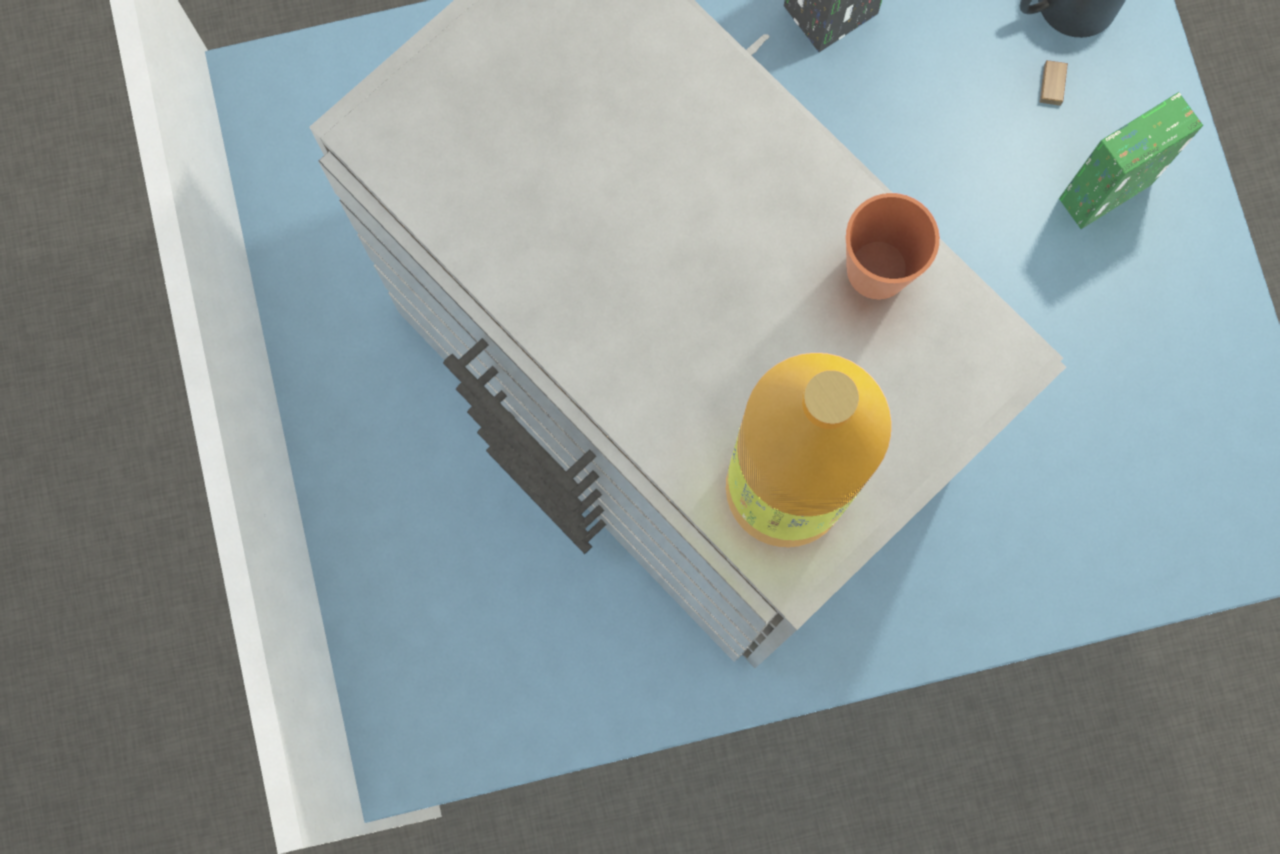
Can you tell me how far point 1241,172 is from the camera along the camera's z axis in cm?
248.3

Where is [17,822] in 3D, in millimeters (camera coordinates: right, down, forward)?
(-827, 525, 2309)

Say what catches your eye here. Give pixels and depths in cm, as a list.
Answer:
- bottle [806, 448]: 99.4 cm
- box [1130, 160]: 163.4 cm

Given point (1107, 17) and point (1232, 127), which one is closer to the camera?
point (1107, 17)

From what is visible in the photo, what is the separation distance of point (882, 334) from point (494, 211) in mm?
304

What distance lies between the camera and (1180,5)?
8.308 feet

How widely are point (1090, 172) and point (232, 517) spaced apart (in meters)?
0.883

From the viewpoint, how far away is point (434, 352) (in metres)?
1.775

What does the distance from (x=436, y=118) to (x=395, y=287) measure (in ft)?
1.006

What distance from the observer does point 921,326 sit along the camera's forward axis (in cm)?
128.7

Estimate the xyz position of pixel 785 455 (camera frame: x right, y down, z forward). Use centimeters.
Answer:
(8.4, 1.7, 100.8)

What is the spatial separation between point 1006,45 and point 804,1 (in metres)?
0.229

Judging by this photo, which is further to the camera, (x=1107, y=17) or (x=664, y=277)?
(x=1107, y=17)

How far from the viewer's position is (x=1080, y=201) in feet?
5.771

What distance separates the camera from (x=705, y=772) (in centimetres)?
232.1

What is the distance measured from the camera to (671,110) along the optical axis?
1320 millimetres

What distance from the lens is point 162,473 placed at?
2.400m

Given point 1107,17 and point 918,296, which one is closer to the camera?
point 918,296
